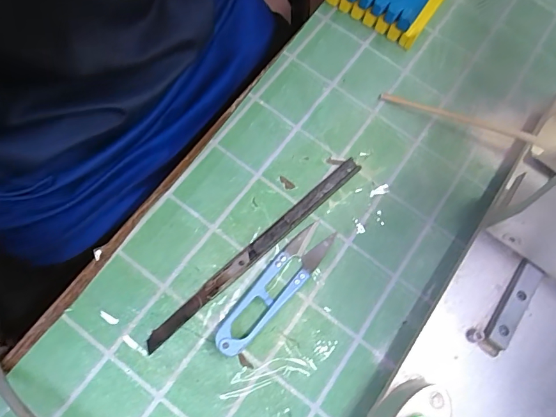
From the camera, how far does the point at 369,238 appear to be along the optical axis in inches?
10.96

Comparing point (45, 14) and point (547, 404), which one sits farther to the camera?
point (45, 14)

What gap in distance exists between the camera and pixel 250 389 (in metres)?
0.243

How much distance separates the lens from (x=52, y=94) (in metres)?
0.290

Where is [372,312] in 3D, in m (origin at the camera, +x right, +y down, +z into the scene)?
(0.061, 0.067, 0.264)

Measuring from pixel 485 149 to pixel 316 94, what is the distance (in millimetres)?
134

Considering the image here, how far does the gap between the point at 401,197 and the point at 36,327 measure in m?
0.248

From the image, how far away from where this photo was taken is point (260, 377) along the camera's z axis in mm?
245

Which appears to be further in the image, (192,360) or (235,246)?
(235,246)

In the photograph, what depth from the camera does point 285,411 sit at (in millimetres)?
240

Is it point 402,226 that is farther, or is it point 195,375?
point 402,226

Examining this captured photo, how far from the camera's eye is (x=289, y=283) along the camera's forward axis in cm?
26.2

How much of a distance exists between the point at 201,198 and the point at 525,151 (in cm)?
23.2

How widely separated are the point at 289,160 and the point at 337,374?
5.68 inches

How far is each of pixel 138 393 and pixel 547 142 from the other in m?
0.308

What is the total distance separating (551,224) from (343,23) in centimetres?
21.5

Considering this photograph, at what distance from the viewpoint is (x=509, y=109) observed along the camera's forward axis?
32.2 cm

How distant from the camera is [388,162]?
11.72 inches

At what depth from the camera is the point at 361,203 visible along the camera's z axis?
11.30 inches

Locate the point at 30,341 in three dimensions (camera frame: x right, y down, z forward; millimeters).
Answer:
(-144, 78, 238)

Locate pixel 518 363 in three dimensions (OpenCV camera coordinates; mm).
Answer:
(143, 92, 242)
